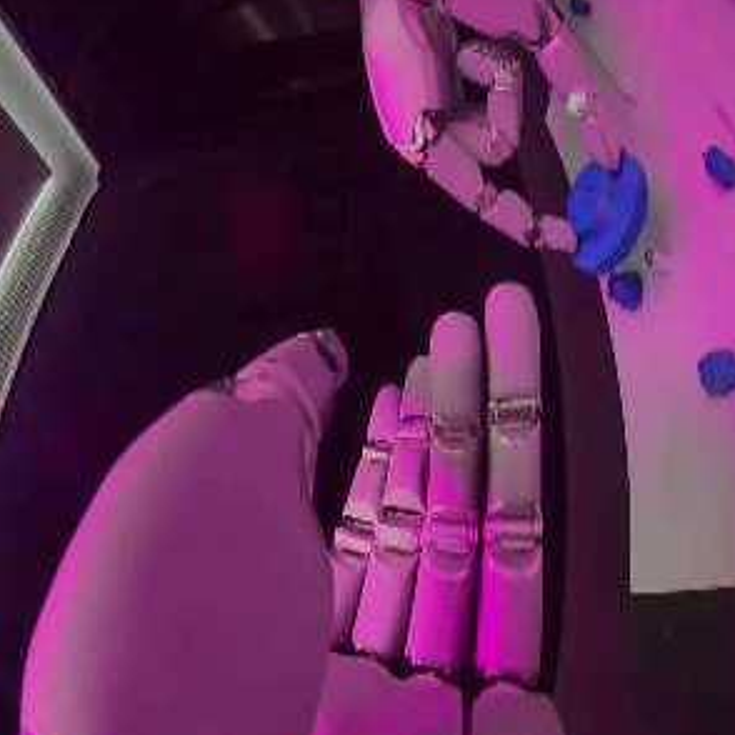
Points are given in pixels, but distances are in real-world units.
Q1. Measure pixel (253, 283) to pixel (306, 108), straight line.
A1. 679 mm

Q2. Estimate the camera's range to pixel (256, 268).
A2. 870 mm

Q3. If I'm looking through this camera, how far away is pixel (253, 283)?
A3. 852 mm

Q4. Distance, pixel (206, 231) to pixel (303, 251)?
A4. 357 mm

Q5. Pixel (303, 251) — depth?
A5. 870 mm

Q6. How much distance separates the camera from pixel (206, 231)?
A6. 967 mm

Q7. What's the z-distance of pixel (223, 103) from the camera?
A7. 1255 mm

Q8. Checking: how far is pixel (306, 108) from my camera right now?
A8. 1155 mm

